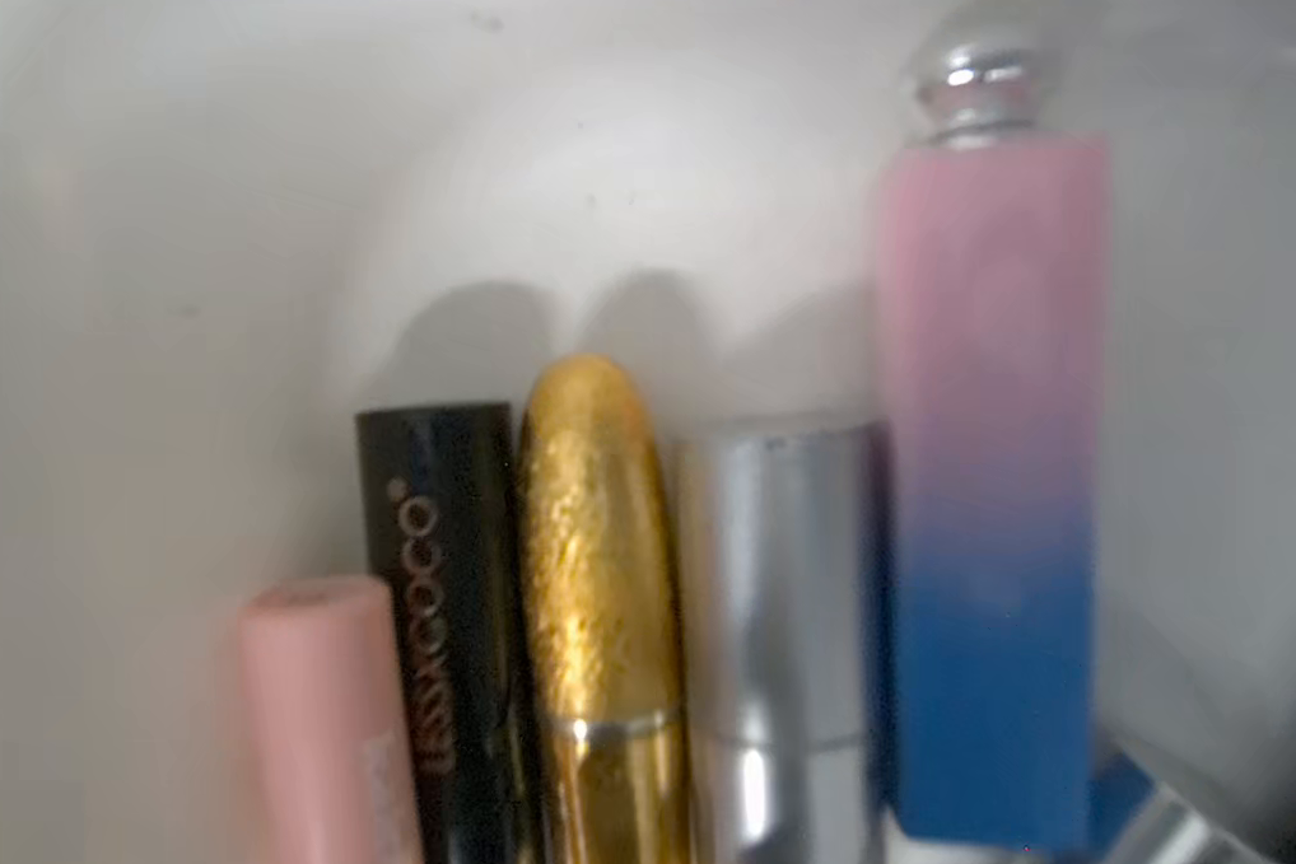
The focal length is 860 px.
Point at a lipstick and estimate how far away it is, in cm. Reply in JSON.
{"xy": [592, 485], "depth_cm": 9.9}
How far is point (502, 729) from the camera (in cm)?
10.4
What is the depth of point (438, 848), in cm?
10.4
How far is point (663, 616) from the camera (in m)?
0.101
